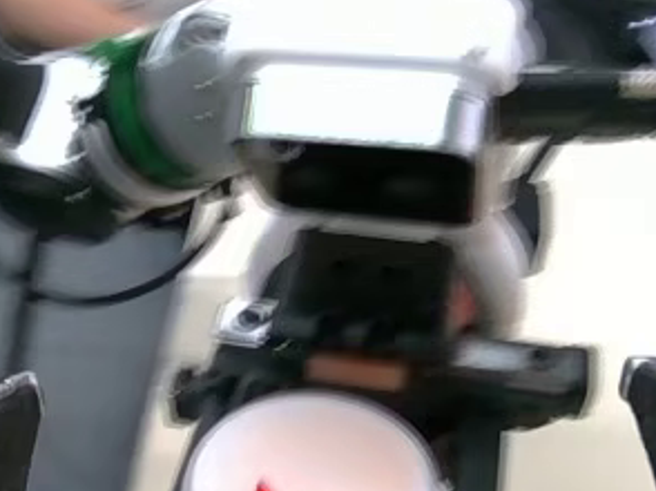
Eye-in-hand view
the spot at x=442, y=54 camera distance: 15.1 cm
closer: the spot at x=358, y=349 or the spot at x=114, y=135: the spot at x=358, y=349
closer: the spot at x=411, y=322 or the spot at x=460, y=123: the spot at x=460, y=123
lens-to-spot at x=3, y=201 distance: 34.4 cm
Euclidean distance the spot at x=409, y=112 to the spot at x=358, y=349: 5.0 cm
